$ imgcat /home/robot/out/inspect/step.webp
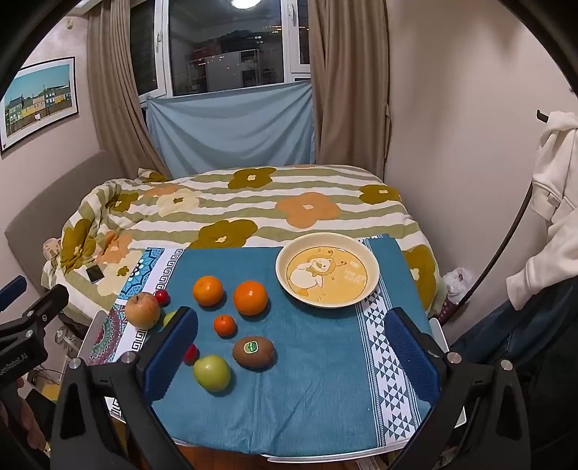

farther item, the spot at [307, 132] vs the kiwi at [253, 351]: spot at [307, 132]
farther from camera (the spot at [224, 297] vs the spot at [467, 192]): spot at [467, 192]
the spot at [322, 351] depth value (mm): 319
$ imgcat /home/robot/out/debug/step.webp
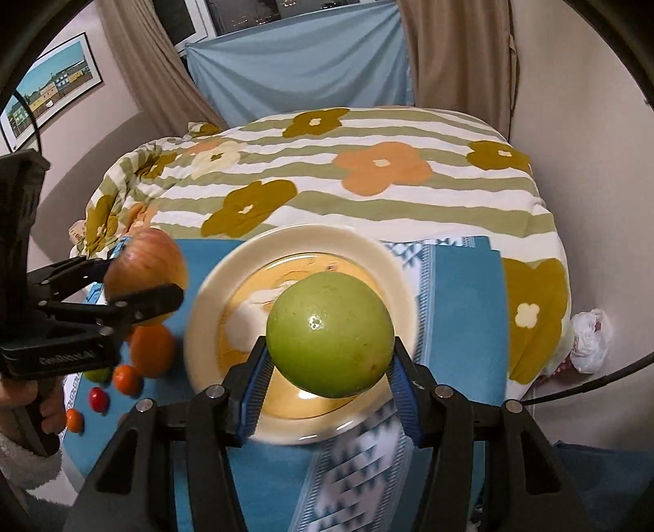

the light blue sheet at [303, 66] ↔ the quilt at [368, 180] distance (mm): 1024
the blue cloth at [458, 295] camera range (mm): 202
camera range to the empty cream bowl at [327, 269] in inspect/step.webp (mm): 448
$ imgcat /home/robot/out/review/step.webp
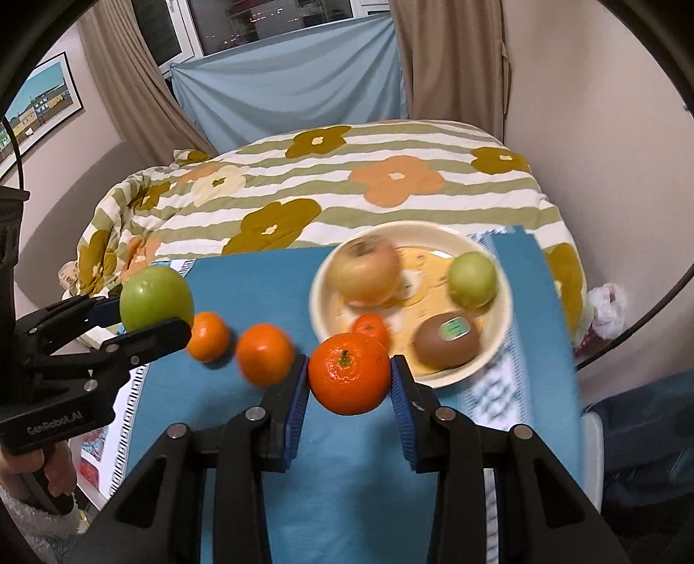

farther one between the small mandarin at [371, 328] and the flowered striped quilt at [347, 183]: flowered striped quilt
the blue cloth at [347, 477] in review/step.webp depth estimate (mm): 192
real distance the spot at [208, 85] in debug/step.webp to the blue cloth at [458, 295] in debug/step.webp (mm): 1798
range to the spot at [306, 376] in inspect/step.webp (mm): 287
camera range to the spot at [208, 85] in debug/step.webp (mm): 1111
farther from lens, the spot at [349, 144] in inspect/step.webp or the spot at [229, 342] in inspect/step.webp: spot at [349, 144] in inspect/step.webp
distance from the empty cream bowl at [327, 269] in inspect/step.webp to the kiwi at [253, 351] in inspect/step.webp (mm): 231
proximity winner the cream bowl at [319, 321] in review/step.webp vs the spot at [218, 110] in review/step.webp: cream bowl at [319, 321] in review/step.webp
